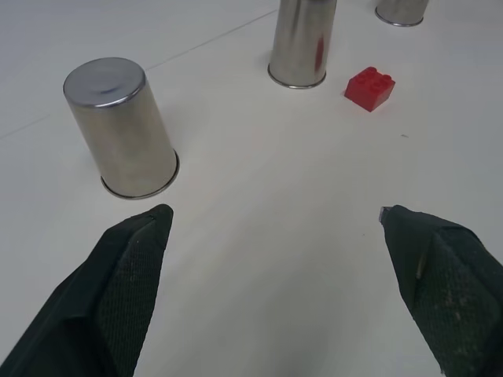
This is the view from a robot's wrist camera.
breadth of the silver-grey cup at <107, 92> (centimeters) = 5.1
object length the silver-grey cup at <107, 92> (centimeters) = 9.9
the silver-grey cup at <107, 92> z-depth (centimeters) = 18.1
